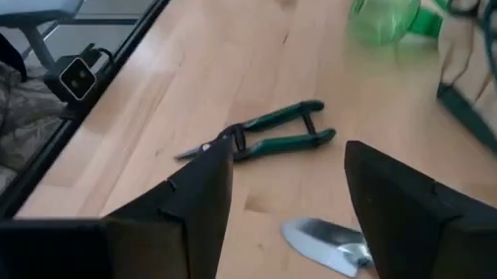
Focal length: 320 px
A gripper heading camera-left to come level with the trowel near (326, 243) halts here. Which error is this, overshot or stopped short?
overshot
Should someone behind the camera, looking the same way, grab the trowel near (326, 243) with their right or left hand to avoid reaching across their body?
right
